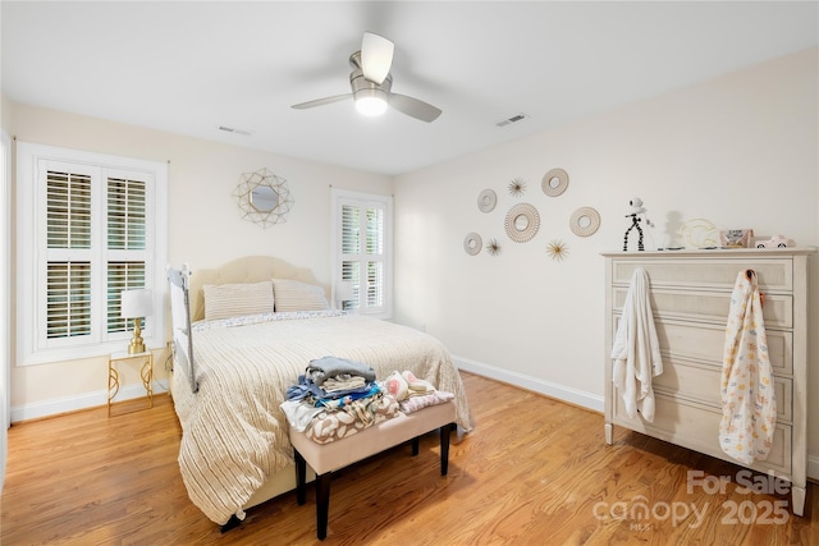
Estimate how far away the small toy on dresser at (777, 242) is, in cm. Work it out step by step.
Endpoints: (754, 242), (794, 241)
Actual span ≈ 22.2 cm
Span in the image = √((794 - 754)² + (242 - 241)²) = 40 px
Focal length ≈ 360 px
Distance from the camera = focal length · actual span / span in the image = 360 · 22.2 / 40 = 199.8 cm
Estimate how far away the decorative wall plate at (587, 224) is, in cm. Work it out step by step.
Endpoints: (569, 222), (601, 222)
Actual span ≈ 27.5 cm
Span in the image = 601 - 569 = 32 px
Distance from the camera = focal length · actual span / span in the image = 360 · 27.5 / 32 = 309.4 cm
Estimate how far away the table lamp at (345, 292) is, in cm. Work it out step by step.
Endpoints: (343, 280), (343, 308)
Actual span ≈ 34.4 cm
Span in the image = 308 - 280 = 28 px
Distance from the camera = focal length · actual span / span in the image = 360 · 34.4 / 28 = 442.3 cm
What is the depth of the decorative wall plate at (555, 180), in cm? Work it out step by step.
Endpoints: (555, 168), (555, 197)
Actual span ≈ 27.1 cm
Span in the image = 197 - 168 = 29 px
Distance from the camera = focal length · actual span / span in the image = 360 · 27.1 / 29 = 336.4 cm
